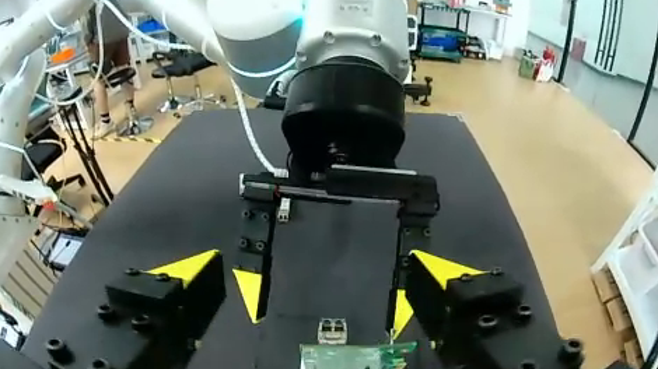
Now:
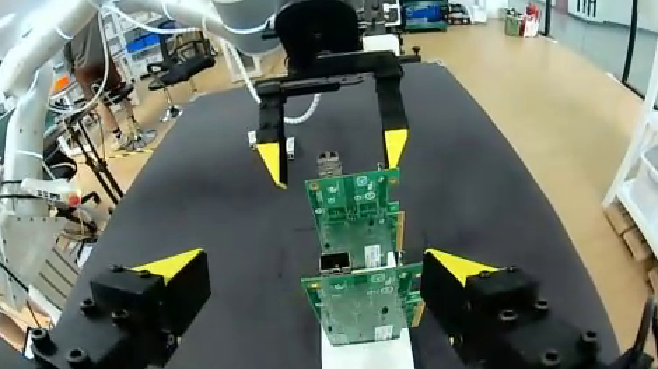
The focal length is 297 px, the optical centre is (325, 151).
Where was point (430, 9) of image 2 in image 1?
[447, 38]
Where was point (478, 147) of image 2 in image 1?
[488, 238]
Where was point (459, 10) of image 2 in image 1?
[476, 43]
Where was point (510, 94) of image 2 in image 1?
[515, 140]
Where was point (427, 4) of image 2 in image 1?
[445, 33]
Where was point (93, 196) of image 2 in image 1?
[78, 178]
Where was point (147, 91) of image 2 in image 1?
[150, 77]
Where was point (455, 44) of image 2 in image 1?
[467, 78]
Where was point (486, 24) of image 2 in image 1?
[500, 61]
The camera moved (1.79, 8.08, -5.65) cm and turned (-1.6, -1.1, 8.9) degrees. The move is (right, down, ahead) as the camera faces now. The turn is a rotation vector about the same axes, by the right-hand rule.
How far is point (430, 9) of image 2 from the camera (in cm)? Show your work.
Match in image 1: (447, 38)
Lens distortion: too large to triangulate
Depth by eye ≈ 339.4 cm
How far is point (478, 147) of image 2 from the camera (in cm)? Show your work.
Match in image 1: (488, 238)
Lens distortion: too large to triangulate
Depth by eye ≈ 41.4 cm
